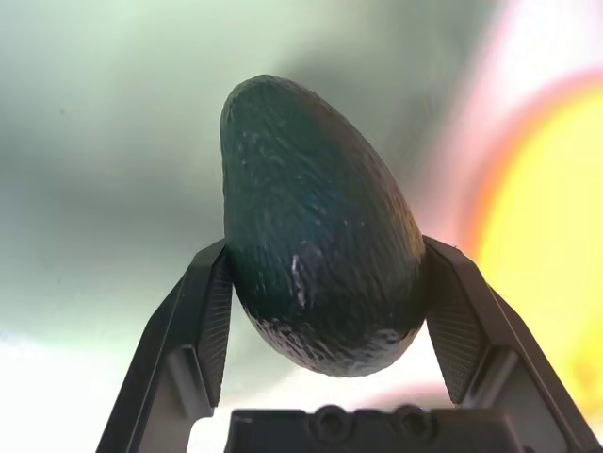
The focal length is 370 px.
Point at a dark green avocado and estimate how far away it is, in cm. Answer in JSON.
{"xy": [325, 247], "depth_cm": 10.1}
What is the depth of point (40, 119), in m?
0.16
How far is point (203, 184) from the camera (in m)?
0.17
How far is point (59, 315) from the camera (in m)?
0.17
